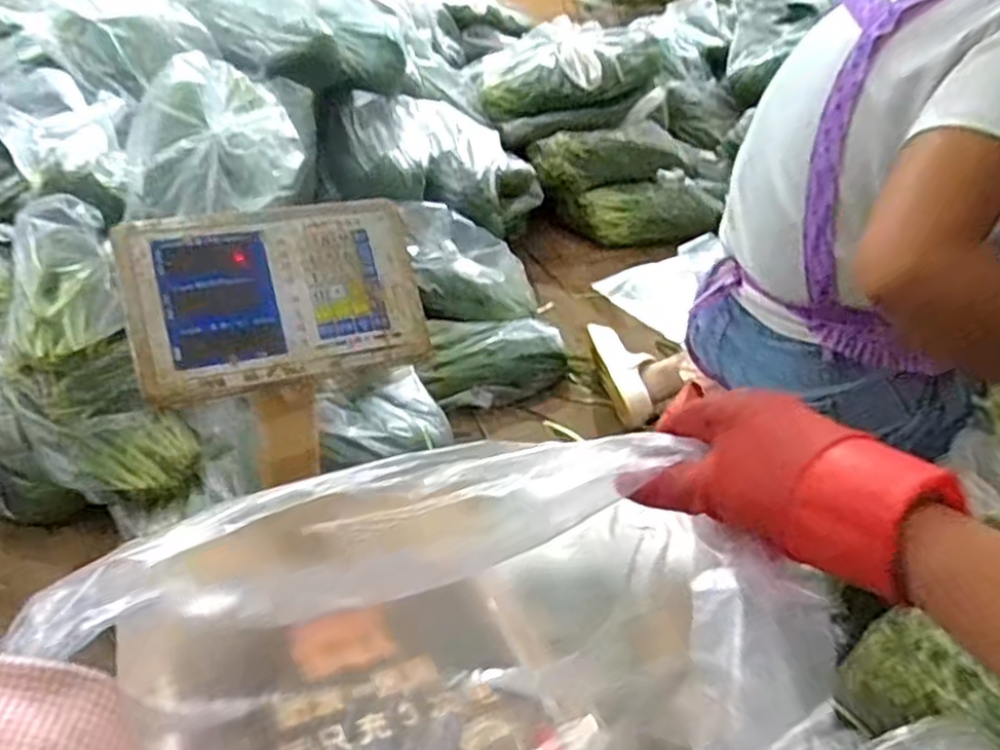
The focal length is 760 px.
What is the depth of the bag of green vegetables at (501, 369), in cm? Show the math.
Edge pixels: (417, 367), (568, 364)
True size ≈ 28.4 cm
Apparent size = √((568 - 417)² + (367 - 364)²) = 151 px
Distance = focal length × true size / apparent size = 760 × 28.4 / 151 = 142.9 cm
